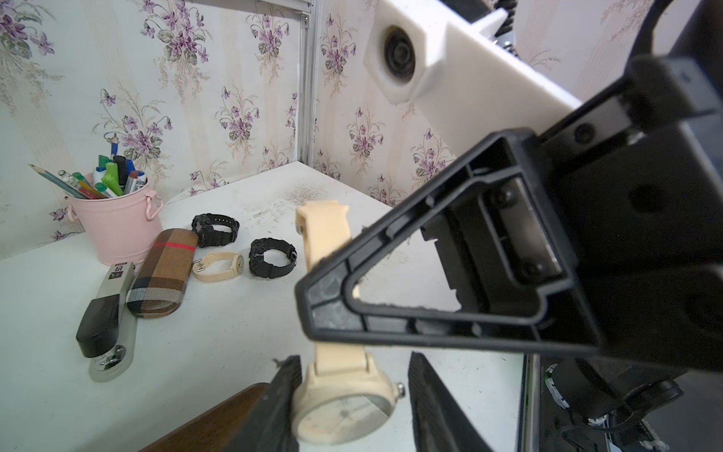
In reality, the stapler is 6.1 centimeters wide.
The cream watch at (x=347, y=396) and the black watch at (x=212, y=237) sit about 45.3 centimeters from each other.
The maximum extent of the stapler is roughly 14.1 centimeters.
